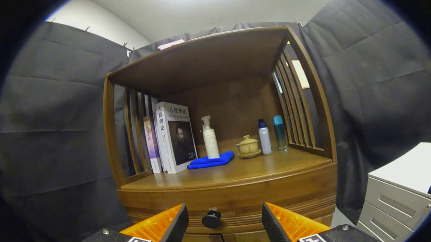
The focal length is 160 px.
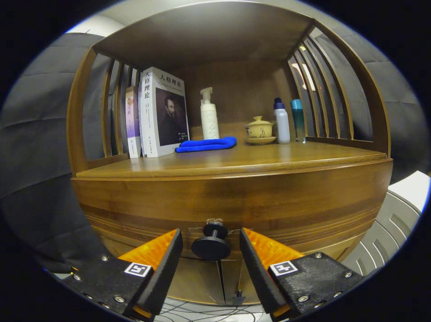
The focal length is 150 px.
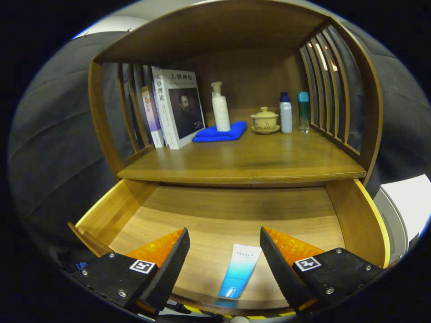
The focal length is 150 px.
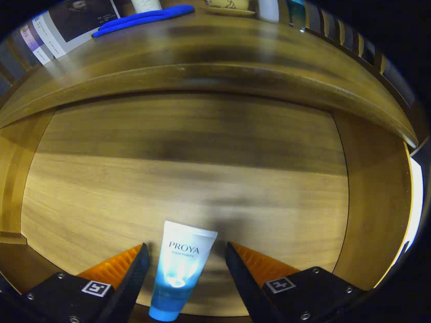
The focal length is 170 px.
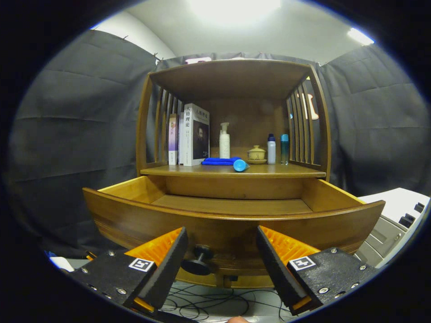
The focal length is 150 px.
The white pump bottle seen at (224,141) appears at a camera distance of 599 millimeters.
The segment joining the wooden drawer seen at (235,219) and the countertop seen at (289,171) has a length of 279 millimeters.
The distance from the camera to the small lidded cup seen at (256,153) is 554 millimeters.
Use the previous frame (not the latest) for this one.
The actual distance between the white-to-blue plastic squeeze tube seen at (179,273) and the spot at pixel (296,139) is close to 215 millimeters.
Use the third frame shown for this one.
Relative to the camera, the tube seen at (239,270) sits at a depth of 165 millimeters.
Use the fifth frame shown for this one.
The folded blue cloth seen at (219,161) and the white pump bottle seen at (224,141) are 101 millimeters apart.
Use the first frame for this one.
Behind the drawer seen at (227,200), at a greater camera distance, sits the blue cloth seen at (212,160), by 222 millimeters.
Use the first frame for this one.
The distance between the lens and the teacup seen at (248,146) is 507 millimeters.
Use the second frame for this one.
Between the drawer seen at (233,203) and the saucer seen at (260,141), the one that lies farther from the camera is the saucer.
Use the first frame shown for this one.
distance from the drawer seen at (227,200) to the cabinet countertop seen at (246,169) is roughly 114 millimeters
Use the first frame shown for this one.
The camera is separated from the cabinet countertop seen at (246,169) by 362 millimeters.
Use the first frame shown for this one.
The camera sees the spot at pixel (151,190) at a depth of 317 millimeters.
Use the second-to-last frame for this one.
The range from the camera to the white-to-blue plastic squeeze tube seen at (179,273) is 121 millimeters.
